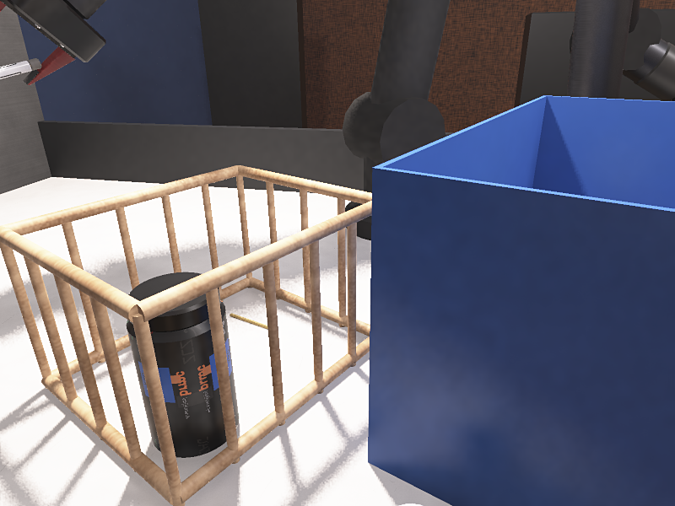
Pixel (126,379) is at a depth of 44.5 centimeters.
The real-world distance between the jar at (185,369) and pixel (208,362) is approximately 1.6 centimeters.
The depth gap between pixel (456,350) and the farther pixel (673,85) is 47.9 centimeters.
Straight-line distance, pixel (172,379) to pixel (338,234): 21.6 centimeters.
In the comparison between pixel (208,362) and pixel (338,234), the closer to the camera is pixel (208,362).
The camera sees the jar at (185,369) at a depth of 32.3 centimeters.
